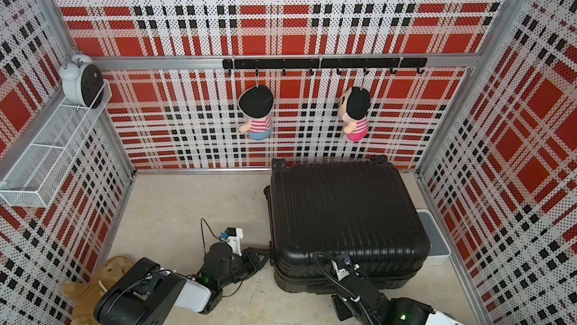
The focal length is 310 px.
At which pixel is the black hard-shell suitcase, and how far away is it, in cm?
(342, 208), 86.3 cm
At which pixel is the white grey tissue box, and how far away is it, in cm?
(440, 251), 94.9 cm
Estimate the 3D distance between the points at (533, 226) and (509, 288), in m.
0.194
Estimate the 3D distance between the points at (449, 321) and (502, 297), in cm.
49.4
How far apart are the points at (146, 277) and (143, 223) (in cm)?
56.9
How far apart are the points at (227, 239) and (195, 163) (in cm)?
51.8
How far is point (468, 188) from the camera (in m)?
1.008
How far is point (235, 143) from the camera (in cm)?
120.7
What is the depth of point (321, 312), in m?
0.874
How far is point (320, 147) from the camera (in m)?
1.231
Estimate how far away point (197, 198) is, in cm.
116.1
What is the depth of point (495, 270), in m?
0.895
